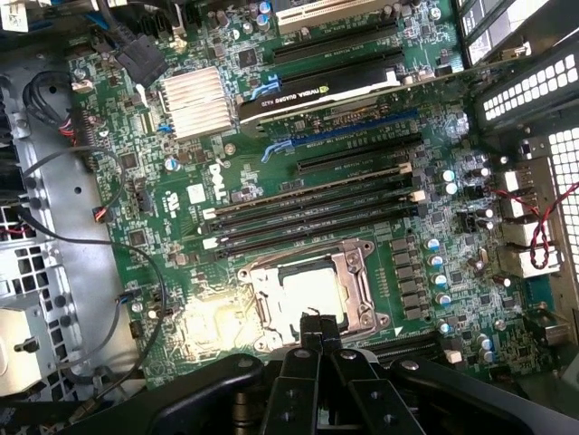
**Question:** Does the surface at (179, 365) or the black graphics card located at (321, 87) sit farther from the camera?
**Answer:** the surface at (179, 365)

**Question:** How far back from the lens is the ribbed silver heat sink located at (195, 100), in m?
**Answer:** 0.255 m

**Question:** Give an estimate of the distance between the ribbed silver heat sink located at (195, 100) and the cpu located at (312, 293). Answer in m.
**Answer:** 0.163 m

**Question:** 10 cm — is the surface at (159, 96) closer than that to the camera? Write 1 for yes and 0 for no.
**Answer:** 0

